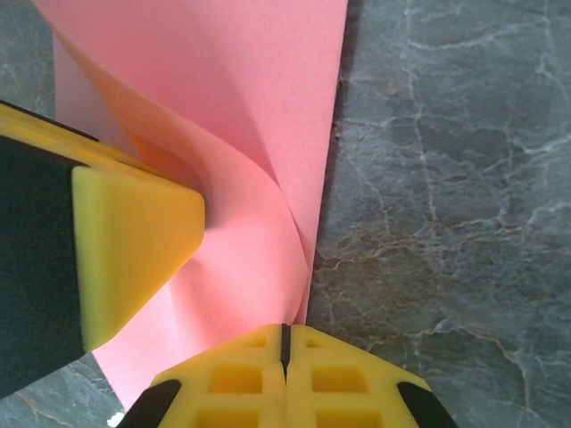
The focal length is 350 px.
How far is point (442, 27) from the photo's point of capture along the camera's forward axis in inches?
2.59

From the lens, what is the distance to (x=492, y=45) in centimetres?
6.3

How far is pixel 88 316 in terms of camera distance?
6.2cm

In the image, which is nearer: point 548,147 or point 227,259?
point 548,147

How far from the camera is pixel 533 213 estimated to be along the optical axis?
0.067 metres

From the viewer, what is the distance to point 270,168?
8.5 cm

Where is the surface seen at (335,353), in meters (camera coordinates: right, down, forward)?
(0.010, 0.030, 0.074)

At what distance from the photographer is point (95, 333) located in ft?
0.208

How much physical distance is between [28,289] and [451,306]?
0.081 m

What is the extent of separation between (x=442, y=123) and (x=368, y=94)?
0.016 meters

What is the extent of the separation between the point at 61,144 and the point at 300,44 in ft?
0.173

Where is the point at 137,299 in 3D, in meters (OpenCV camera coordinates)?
(-0.031, 0.018, 0.071)

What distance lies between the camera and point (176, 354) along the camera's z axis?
11.7 cm

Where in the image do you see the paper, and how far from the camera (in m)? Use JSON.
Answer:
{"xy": [242, 259], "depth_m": 0.094}

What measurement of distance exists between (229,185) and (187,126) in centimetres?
1.9

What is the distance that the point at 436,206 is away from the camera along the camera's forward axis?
7.4 cm

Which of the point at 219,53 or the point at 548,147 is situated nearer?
the point at 548,147

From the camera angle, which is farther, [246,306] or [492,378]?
[246,306]
